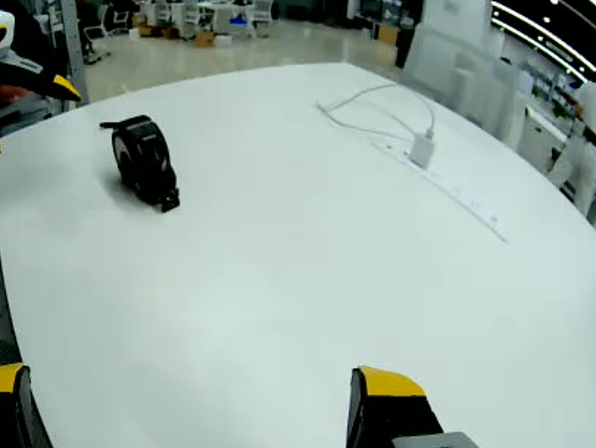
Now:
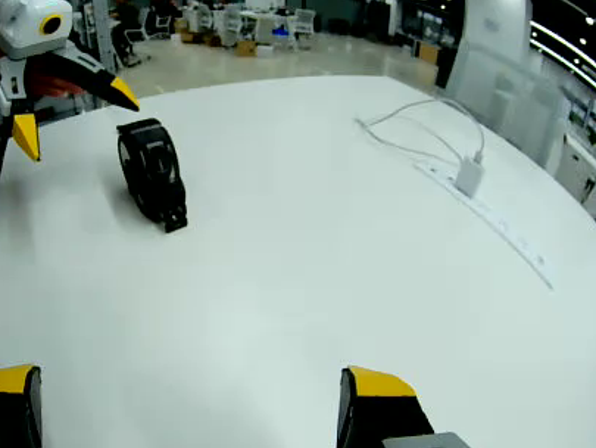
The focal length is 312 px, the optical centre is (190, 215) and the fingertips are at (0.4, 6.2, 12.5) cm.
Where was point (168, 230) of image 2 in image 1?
[163, 210]
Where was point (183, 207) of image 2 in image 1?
[175, 189]
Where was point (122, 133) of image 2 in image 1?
[118, 129]
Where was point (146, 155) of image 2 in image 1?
[142, 147]
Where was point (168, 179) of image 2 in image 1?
[161, 167]
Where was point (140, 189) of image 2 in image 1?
[137, 177]
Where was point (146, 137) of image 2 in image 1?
[141, 132]
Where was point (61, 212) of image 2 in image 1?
[63, 203]
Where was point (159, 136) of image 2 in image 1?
[152, 130]
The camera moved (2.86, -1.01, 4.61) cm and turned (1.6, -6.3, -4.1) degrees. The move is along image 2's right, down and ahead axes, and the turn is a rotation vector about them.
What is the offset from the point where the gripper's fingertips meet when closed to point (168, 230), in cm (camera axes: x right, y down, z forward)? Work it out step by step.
Match in image 1: (163, 210)
Lens distortion: small
Without the rotation = (163, 210) rotated by (-1.6, 6.3, 4.1) degrees = (197, 218)
Shift in x = 197 - 168 = 29 px
Pixels from centre = 197 - 190 = 7 px
Depth = (focal length * move right - pixels from centre * move ahead) / shift = (312 * 2.86 - 7 * 4.61) / 29 = (892.32 - 32.27) / 29 = 860.05 / 29 = 29.7 cm
Right of the camera = (x - centre x) * depth / focal length = (168 - 190) * 29.7 / 312 = -2.1 cm
Down from the camera = (y - centre y) * depth / focal length = (230 - 215) * 29.7 / 312 = 1.4 cm
From the fingertips = (right, down, depth) - fingertips = (-2.1, 1.4, 29.7) - (0.4, 6.2, 12.5) = (-2.5, -4.8, 17.2) cm
Is that point where the fingertips would close? no
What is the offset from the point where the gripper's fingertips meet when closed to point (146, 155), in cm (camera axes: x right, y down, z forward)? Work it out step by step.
Match in image 1: (142, 147)
Lens distortion: small
Without the rotation = (142, 147) rotated by (-1.6, 6.3, 4.1) degrees = (181, 155)
Shift in x = 181 - 146 = 35 px
Pixels from centre = 181 - 190 = -9 px
Depth = (focal length * move right - pixels from centre * move ahead) / shift = (312 * 2.86 - (-9) * 4.61) / 35 = (892.32 - (-41.49)) / 35 = 933.81 / 35 = 26.7 cm
Right of the camera: about -3.8 cm
Down from the camera: about -5.3 cm
From the fingertips = (right, down, depth) - fingertips = (-3.8, -5.3, 26.7) - (0.4, 6.2, 12.5) = (-4.2, -11.5, 14.2) cm
Is that point where the fingertips would close? no
